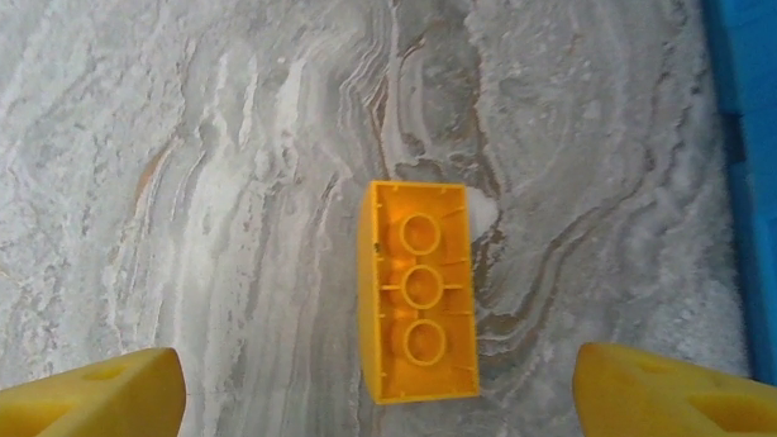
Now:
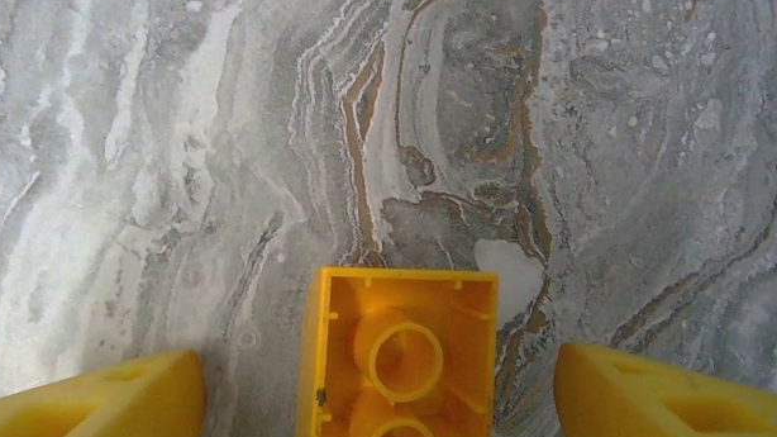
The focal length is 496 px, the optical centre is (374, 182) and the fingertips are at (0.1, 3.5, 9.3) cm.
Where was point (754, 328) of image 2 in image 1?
[643, 242]
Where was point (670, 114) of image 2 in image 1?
[566, 110]
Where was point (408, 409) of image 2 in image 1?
[423, 260]
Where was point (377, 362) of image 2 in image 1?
[404, 233]
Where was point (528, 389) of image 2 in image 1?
[497, 279]
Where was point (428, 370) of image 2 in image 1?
[432, 239]
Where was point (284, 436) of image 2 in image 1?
[349, 304]
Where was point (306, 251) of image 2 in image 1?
[354, 194]
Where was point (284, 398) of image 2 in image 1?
[347, 280]
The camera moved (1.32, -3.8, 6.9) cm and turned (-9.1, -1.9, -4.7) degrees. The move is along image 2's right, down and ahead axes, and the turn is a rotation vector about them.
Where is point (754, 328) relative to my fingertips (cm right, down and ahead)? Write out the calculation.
Match in image 1: (643, 242)
Lens distortion: small
Without the rotation = (643, 242) rotated by (9.1, 1.9, 4.7) degrees = (659, 186)
Shift in y = 186 - 328 = -142 px
Pixels from centre = 186 - 182 = 4 px
Depth = (focal length × move down - pixels from centre × move ahead) / shift = (496 × (-3.8) - 4 × 6.9) / (-142) = (-1884.8 - 27.6) / (-142) = -1912.4 / (-142) = 13.5 cm
Right of the camera ≈ 10.5 cm
Down from the camera ≈ 4.0 cm
From the fingertips = (right, down, depth) - fingertips = (10.5, 4.0, 13.5) - (0.1, 3.5, 9.3) = (10.4, 0.5, 4.2) cm
Between the fingers? no
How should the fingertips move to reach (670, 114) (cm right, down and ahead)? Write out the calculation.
Match in image 1: (566, 110)
Lens distortion: small
Without the rotation = (566, 110) rotated by (9.1, 1.9, 4.7) degrees = (601, 43)
Shift in y = 43 - 114 = -71 px
Pixels from centre = 43 - 182 = -139 px
Depth = (focal length × move down - pixels from centre × move ahead) / shift = (496 × (-3.8) - (-139) × 6.9) / (-71) = (-1884.8 - (-959.1)) / (-71) = -925.7 / (-71) = 13.0 cm
Right of the camera = (x - centre x) × depth / focal length = (670 - 374) × 13.0 / 496 = 7.8 cm
Down from the camera = (y - centre y) × depth / focal length = (114 - 182) × 13.0 / 496 = -1.8 cm
From the fingertips = (right, down, depth) - fingertips = (7.8, -1.8, 13.0) - (0.1, 3.5, 9.3) = (7.7, -5.3, 3.7) cm
Between the fingers? no
